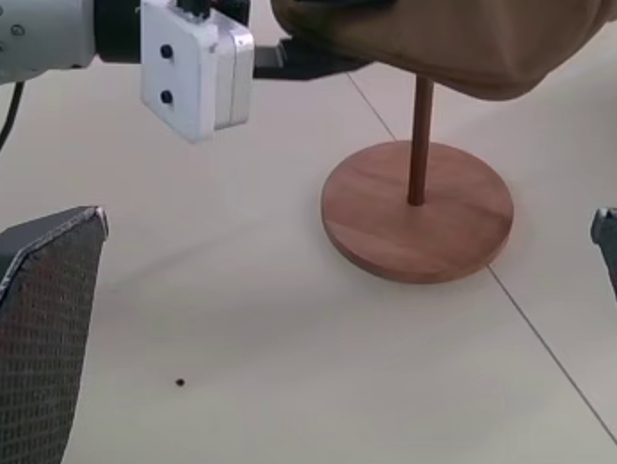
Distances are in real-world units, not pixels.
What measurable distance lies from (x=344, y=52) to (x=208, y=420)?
0.716ft

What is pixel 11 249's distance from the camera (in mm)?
75

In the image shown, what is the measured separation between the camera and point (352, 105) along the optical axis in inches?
24.19

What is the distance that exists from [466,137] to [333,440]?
28.5cm

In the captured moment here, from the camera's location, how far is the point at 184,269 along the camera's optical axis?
1.603 feet

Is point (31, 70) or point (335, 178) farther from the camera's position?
point (335, 178)

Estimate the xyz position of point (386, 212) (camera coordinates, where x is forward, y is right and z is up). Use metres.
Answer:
(0.510, 0.055, 0.014)

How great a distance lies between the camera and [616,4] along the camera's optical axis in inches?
14.77

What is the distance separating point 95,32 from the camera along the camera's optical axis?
305 mm

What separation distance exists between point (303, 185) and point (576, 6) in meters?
0.247

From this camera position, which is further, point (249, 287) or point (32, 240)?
point (249, 287)

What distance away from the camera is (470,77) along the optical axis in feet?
1.142

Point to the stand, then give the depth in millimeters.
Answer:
[418, 207], 513 millimeters

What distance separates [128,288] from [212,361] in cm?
8.5

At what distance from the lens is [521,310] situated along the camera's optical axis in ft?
1.517

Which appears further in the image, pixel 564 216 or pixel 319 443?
pixel 564 216

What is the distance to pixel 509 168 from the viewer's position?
1.819 feet

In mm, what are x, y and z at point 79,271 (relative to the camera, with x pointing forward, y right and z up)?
(90, -30, -5)
